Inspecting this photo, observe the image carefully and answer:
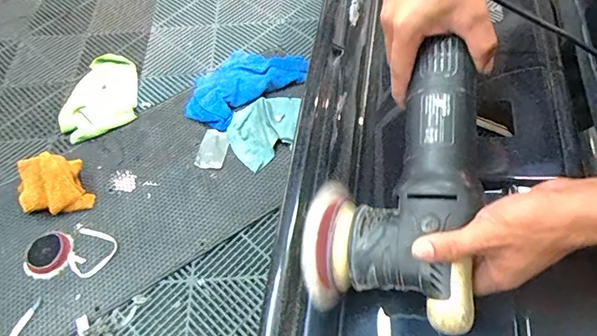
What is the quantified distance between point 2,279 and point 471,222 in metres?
0.942

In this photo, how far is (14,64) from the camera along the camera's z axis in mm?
1226

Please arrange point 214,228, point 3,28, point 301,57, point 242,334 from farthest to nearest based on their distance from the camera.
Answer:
point 3,28 → point 301,57 → point 214,228 → point 242,334

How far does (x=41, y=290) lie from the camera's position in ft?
2.894

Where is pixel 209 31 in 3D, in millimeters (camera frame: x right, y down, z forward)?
(-255, -388, 1260)

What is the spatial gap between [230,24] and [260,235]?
66.3cm

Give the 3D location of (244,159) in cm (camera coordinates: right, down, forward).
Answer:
(-12.5, -2.0, 101.9)

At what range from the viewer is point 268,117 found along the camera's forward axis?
1.059 meters

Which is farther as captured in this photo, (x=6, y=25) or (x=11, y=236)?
(x=6, y=25)

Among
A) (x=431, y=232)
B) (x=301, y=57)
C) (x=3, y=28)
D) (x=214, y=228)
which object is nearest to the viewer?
(x=431, y=232)

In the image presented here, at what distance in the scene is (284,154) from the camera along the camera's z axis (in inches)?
40.38

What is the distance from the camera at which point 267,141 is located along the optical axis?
1.038m

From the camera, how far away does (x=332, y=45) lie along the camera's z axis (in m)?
0.558

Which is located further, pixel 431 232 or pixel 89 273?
pixel 89 273

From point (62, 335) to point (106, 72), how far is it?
2.158ft

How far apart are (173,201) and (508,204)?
30.90 inches

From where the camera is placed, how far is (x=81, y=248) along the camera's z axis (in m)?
0.919

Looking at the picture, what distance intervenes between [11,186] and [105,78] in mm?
345

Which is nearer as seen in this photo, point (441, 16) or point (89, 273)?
point (441, 16)

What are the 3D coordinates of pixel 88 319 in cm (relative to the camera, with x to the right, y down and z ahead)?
(-40.7, 29.2, 85.3)

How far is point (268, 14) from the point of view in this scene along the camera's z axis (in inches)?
50.58

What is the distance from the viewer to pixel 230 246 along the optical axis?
92.4 centimetres

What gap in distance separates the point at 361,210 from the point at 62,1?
4.370 feet
